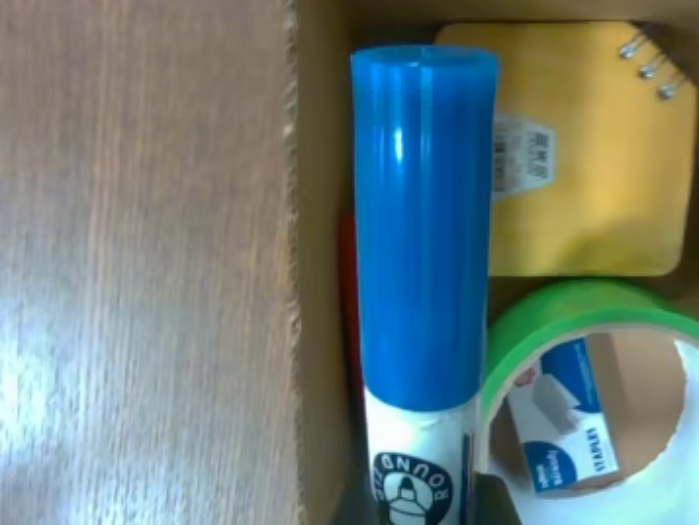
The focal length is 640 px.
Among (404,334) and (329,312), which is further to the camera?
(329,312)

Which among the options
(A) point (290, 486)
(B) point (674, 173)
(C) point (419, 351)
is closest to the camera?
(C) point (419, 351)

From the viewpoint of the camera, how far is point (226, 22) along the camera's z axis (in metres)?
0.218

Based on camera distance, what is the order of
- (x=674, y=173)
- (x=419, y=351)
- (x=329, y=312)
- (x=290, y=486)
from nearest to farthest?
(x=419, y=351), (x=329, y=312), (x=674, y=173), (x=290, y=486)

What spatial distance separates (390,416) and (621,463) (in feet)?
0.584

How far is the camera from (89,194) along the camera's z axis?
0.235m

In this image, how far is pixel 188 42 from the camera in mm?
221

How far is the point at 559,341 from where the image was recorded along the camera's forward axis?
0.171m

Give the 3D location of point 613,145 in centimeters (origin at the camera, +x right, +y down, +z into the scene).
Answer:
(8.2, -3.6, 19.0)

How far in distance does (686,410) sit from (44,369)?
23.3 cm

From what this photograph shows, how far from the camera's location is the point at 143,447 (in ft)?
0.817

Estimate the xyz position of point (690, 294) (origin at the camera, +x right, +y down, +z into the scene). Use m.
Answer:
(0.116, 0.011, 0.204)

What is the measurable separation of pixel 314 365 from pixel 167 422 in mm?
132

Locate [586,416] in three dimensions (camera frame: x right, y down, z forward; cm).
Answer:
(8.1, 5.3, 20.8)

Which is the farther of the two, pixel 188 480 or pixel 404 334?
pixel 188 480

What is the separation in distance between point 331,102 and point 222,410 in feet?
0.460

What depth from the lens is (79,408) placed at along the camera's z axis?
0.819ft

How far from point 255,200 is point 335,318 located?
0.298 ft

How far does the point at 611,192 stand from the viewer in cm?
19.2

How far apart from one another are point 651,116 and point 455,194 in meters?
0.152

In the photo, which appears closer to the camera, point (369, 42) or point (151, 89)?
point (369, 42)

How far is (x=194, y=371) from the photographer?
9.49 inches

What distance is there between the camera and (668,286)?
0.205 meters
